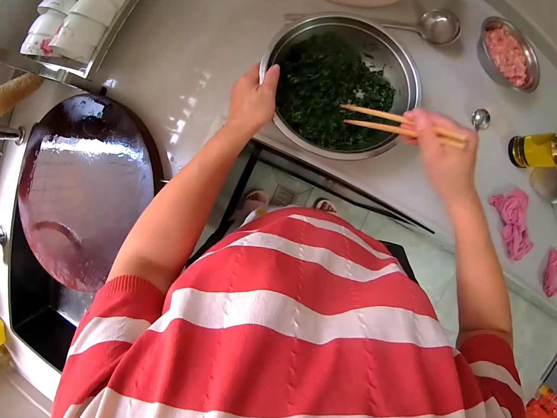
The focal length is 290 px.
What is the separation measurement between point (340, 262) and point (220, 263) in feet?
0.396

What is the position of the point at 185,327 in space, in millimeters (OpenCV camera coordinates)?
(-60, 74, 164)

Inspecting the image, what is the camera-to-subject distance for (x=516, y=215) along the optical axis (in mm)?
418

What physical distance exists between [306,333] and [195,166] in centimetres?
23.1

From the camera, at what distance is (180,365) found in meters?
0.143

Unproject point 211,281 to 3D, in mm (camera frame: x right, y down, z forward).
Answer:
(-51, 54, 208)

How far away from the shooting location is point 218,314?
185 millimetres

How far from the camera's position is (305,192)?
126.6 centimetres

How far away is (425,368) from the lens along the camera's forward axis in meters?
0.159

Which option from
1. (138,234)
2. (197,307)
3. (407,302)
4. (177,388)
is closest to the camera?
(177,388)

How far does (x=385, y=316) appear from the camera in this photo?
196mm

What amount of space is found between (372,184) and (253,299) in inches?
13.18

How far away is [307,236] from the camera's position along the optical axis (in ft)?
1.002

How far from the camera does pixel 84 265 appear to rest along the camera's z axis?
1.446 feet

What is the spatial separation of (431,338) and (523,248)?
48.7 cm

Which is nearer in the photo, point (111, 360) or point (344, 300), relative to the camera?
point (111, 360)

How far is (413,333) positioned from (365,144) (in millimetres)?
306

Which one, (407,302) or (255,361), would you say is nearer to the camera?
(255,361)

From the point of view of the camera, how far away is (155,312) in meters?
0.213

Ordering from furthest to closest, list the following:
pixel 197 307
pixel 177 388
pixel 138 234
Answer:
pixel 138 234
pixel 197 307
pixel 177 388

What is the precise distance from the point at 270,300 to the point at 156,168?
346 millimetres

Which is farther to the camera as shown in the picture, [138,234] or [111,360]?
[138,234]

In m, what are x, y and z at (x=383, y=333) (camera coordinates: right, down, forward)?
(0.075, 0.088, 0.182)
